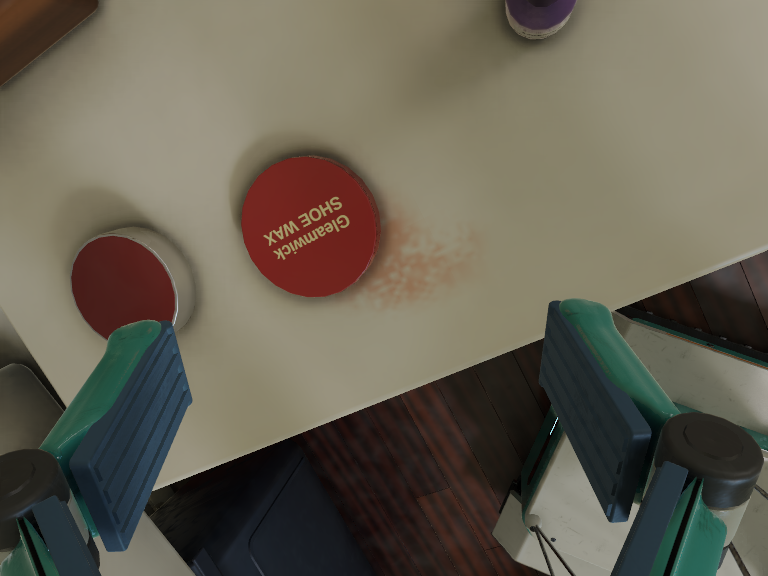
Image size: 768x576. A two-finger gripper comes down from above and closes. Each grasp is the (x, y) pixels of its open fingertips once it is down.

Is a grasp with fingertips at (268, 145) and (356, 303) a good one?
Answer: Yes

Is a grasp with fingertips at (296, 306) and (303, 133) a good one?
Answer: Yes

